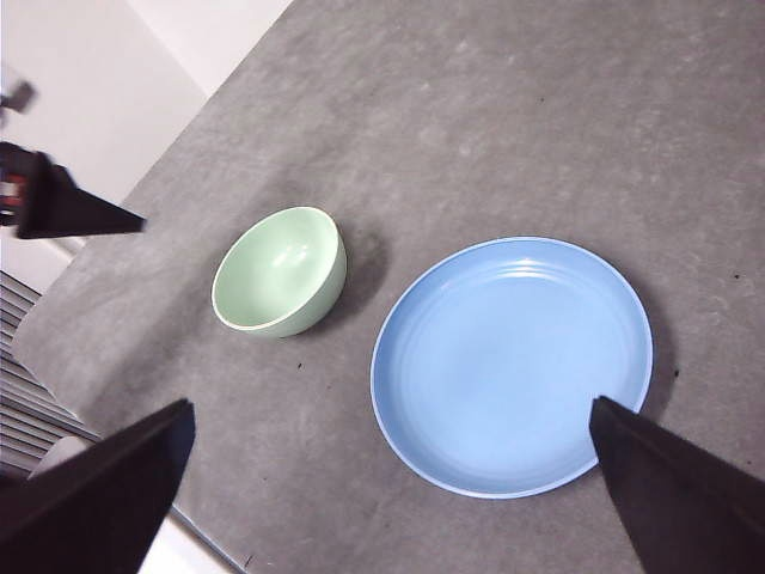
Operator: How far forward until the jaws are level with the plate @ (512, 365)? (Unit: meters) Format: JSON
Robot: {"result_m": 0.242}
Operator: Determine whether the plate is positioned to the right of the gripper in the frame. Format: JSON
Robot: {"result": true}
